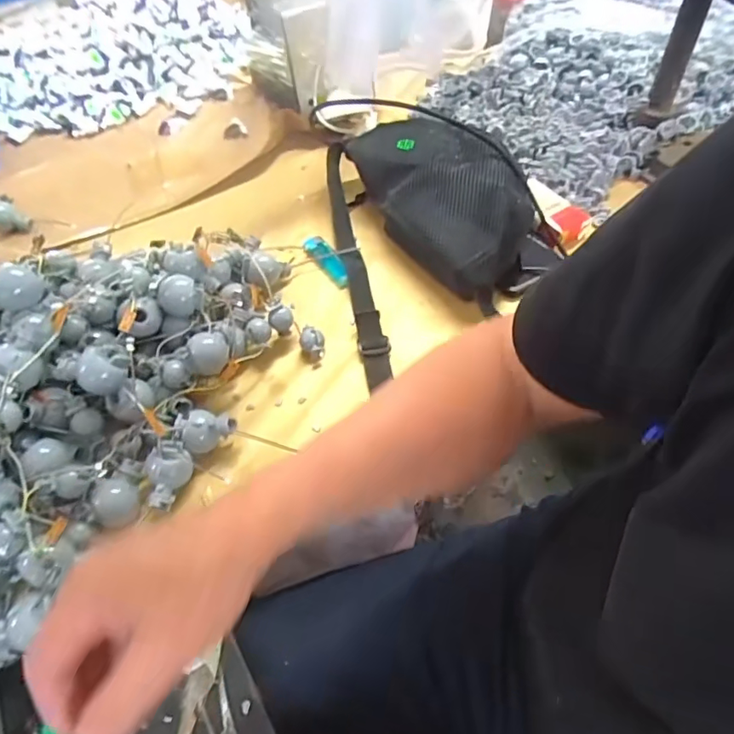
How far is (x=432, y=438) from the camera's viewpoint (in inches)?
14.08

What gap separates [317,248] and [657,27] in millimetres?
591

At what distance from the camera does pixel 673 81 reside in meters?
0.62

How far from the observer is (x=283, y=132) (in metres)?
0.69

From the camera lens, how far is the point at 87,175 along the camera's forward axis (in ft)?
2.26

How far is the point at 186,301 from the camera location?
461mm

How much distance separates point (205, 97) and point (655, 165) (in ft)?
2.16

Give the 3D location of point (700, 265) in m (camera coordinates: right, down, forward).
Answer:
(0.123, -0.038, 0.195)

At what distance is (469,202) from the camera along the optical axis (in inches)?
20.68

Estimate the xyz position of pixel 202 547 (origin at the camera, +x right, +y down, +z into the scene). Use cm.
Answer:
(-8.4, 9.2, 26.9)

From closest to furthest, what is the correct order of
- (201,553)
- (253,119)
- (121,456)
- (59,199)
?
(201,553), (121,456), (59,199), (253,119)

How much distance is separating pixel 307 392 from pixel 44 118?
2.135 ft

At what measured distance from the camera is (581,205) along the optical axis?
1.997 feet

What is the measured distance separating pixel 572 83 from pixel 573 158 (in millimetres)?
162

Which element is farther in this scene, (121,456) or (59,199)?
(59,199)

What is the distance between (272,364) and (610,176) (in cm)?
46.3

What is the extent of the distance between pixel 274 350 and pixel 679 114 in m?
0.59

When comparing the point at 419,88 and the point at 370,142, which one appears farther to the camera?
the point at 419,88

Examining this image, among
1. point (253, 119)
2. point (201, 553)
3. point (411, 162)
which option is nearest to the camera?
point (201, 553)

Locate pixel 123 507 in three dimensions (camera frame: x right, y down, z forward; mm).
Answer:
(-191, 110, 413)

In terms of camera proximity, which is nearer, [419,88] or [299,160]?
[299,160]

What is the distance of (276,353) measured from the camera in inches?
20.53

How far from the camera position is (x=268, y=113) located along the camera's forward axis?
2.482 feet
